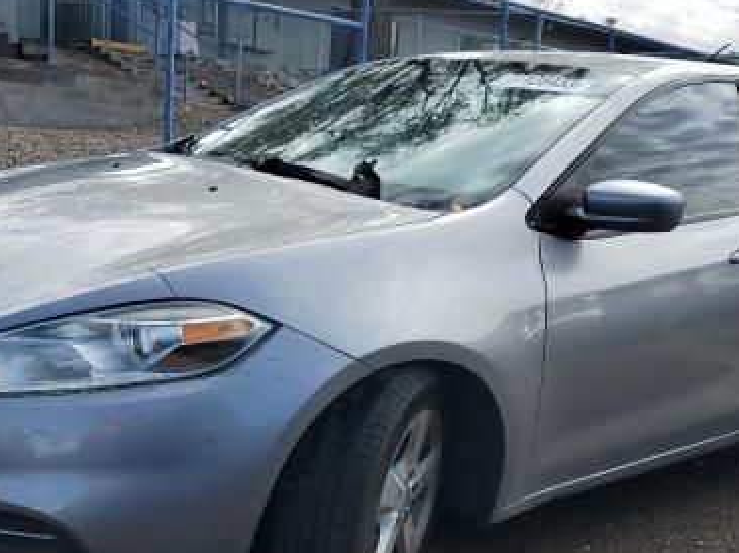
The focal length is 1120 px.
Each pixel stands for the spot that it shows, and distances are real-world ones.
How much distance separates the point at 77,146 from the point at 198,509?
29.2 feet

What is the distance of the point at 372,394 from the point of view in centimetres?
270

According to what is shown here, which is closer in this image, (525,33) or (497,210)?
(497,210)

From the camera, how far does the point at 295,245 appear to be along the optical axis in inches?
107

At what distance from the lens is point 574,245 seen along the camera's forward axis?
3.21 m

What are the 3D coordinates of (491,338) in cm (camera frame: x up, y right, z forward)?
(-16, 32, 291)

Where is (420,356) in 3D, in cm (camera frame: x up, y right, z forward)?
(-20, 13, 274)

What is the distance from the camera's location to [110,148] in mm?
10473

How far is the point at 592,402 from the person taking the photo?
3.26m

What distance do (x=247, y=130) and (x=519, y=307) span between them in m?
1.50

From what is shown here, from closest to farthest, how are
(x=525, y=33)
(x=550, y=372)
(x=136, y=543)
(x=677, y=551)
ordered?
(x=136, y=543) → (x=550, y=372) → (x=677, y=551) → (x=525, y=33)

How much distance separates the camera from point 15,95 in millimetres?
12587

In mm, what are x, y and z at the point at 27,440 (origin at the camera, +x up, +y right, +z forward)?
(-346, -719, 2351)

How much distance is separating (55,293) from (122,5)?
12320 millimetres

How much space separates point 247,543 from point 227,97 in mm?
10628

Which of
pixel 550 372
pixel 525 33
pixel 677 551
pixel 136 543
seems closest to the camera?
pixel 136 543

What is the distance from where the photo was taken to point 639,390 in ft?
11.2

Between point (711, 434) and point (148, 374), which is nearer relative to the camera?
point (148, 374)

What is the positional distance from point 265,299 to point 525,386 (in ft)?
2.75

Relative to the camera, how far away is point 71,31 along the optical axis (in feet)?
60.1

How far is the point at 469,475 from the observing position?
3.13m

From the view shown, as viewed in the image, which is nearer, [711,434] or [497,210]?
[497,210]

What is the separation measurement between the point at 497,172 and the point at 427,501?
0.97 metres
